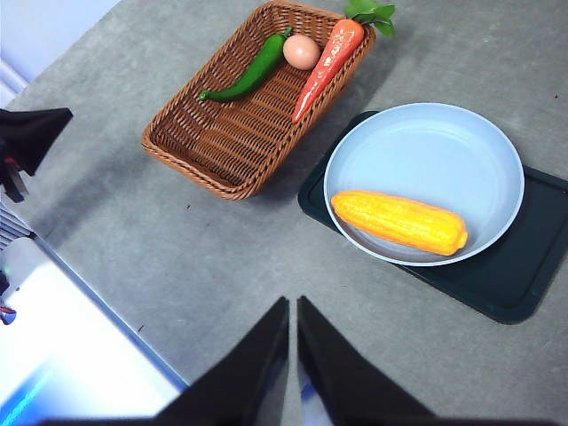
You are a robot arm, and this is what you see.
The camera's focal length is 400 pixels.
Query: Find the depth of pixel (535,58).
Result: 49.5 centimetres.
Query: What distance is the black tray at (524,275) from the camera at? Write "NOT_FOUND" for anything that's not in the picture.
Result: 37.6 centimetres.
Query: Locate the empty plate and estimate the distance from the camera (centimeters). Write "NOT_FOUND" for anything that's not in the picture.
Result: NOT_FOUND
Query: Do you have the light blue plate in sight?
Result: Yes.
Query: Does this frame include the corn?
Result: Yes.
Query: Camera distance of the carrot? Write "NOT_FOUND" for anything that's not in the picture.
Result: 48.9 centimetres.
